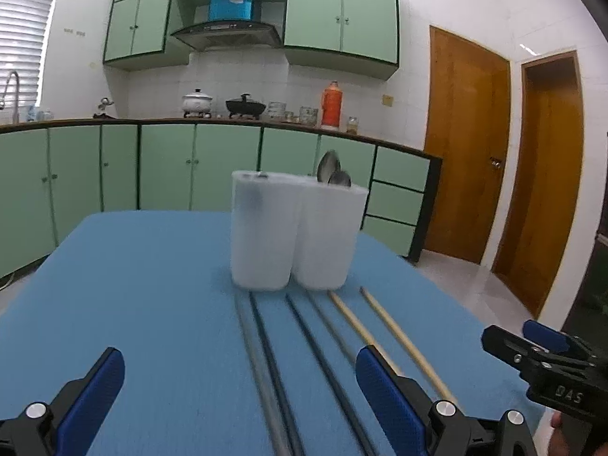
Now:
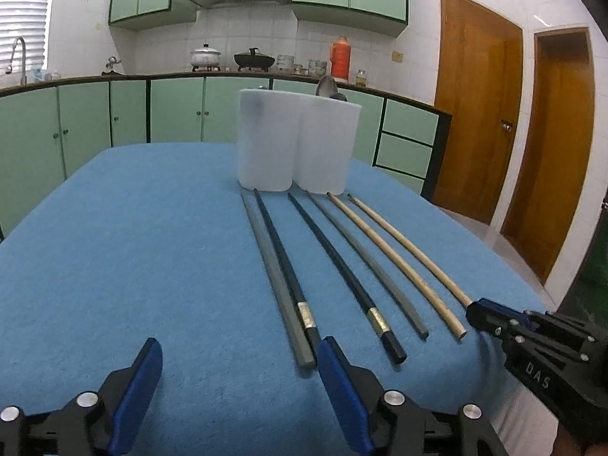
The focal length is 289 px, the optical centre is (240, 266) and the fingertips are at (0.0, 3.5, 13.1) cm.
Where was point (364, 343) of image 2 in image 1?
out of view
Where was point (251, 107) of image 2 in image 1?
[248, 199]
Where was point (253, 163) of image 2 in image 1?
[249, 261]
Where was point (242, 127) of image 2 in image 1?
[237, 218]
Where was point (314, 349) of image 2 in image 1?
out of view
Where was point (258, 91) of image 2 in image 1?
[256, 181]
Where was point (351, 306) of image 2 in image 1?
out of view
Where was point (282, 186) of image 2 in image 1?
[279, 283]
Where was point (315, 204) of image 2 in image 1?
[315, 310]
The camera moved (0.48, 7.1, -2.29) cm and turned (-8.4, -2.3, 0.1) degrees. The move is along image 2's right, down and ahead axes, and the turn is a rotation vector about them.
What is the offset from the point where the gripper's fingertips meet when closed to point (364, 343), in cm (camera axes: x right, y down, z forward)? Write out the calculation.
Same point in image 1: out of view, so can't triangulate
Depth: about 15.0 cm
Right of the camera: about 7.1 cm
Down from the camera: about 4.4 cm
From the fingertips = (right, down, depth) - fingertips = (7.1, 4.4, 15.0) - (0.0, 3.5, 13.1) = (7.1, 0.9, 1.9) cm
Would closing now pinch that exact spot? no
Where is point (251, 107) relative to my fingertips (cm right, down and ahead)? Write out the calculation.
Same point in image 1: (248, 199)
Lens distortion: too large to triangulate
Depth: about 28.2 cm
Right of the camera: about 1.3 cm
Down from the camera: about -17.4 cm
From the fingertips = (right, down, depth) - fingertips = (1.3, -17.4, 28.2) - (0.0, 3.5, 13.1) = (1.3, -20.9, 15.1) cm
Would closing now pinch that exact spot? no
